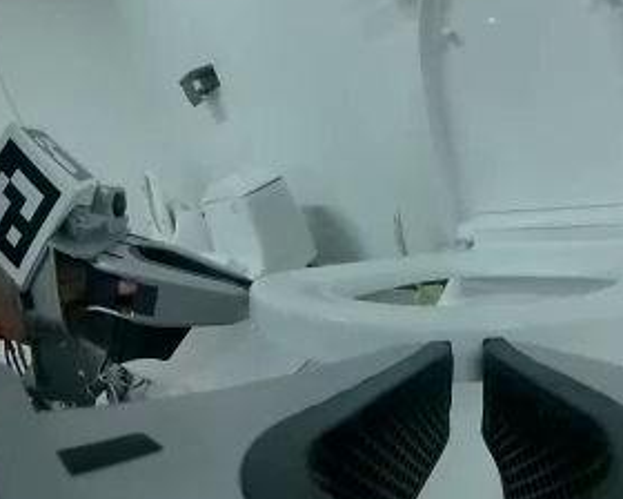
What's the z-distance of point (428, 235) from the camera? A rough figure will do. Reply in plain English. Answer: Approximately 1045 millimeters.
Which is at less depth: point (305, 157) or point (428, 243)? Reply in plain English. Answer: point (428, 243)
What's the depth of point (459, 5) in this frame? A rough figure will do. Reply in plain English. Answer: About 412 millimeters from the camera.
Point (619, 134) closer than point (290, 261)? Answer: yep
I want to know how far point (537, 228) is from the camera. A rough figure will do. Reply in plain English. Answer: Point (537, 228) sits about 450 millimeters away.
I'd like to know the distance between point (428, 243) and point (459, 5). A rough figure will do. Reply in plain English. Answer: Estimated: 778 millimeters.
